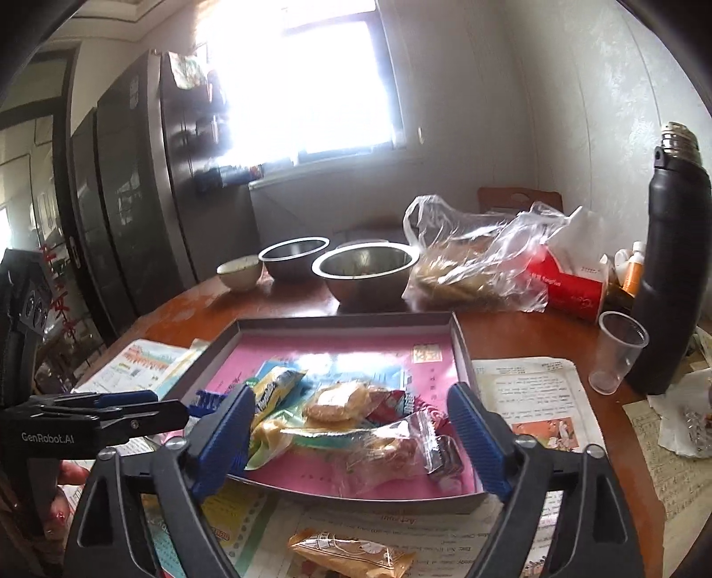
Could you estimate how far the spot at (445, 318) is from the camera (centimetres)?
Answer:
It's roughly 32.2 cm from the lens.
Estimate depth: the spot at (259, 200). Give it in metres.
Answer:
1.358 m from the camera.
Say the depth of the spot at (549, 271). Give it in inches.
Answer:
Estimated at 13.5 in.
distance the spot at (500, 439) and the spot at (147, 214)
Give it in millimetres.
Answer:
Roughly 1194 mm in a straight line.
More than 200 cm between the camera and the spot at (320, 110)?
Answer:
No.
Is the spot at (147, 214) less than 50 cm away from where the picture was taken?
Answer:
No.
